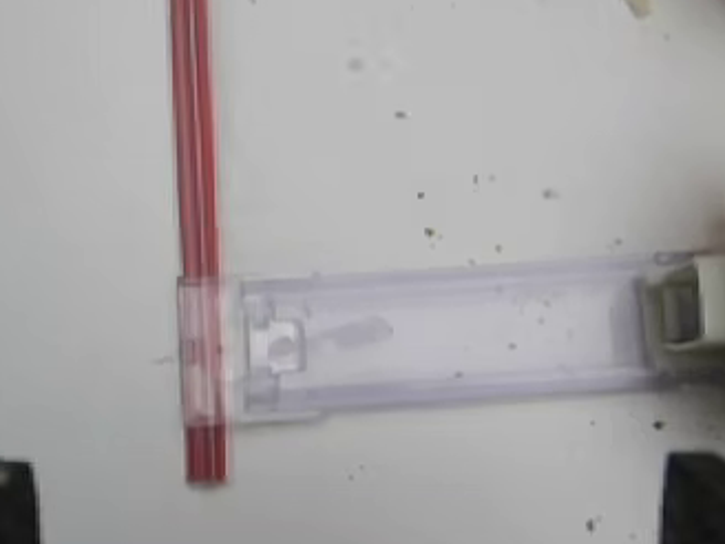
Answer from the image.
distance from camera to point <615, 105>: 29.6 cm
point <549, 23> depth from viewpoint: 29.9 cm
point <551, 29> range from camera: 29.8 cm
